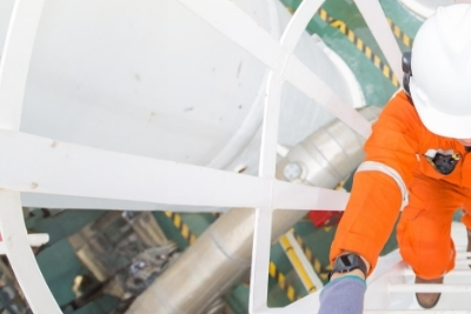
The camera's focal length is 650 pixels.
> Tell me the distance from the viewpoint to the white hard hat. Tell me briefly.
4.1 ft or so.
